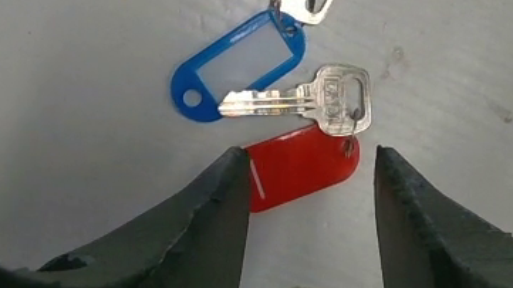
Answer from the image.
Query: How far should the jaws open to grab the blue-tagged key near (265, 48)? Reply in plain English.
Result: The breadth of the blue-tagged key near (265, 48) is about 2.0 cm.
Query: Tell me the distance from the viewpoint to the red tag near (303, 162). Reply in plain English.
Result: From the lens, the red tag near (303, 162) is about 19.0 cm away.
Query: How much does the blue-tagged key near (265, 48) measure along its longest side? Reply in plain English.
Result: The estimate for the length of the blue-tagged key near (265, 48) is 4.8 cm.
